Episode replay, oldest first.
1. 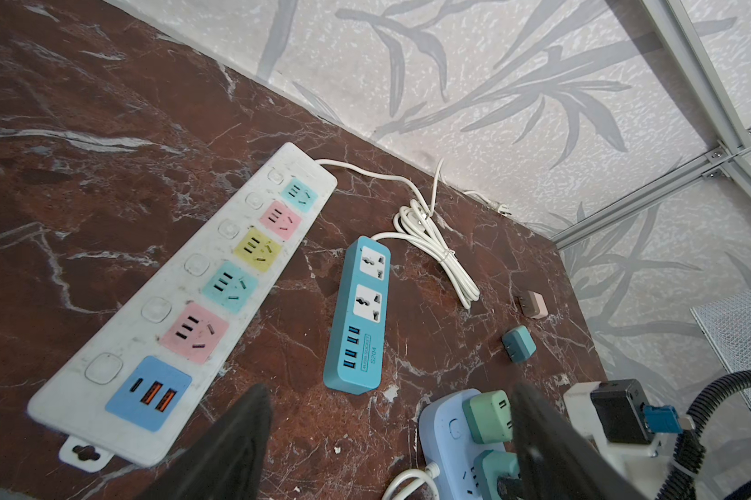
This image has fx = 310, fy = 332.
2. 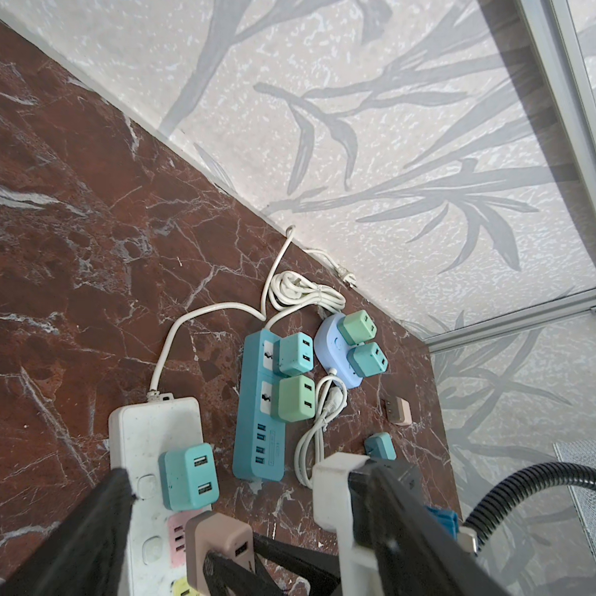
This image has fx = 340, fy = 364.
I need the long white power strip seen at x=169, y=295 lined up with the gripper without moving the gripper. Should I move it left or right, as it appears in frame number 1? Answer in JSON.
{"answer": "right"}

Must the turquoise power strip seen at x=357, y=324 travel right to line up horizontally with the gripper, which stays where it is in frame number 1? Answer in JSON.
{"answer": true}

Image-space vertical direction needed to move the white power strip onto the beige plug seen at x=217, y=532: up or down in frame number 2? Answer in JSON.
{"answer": "down"}

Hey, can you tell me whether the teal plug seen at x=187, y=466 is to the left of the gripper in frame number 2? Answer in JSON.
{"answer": true}

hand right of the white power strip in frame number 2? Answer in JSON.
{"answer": true}

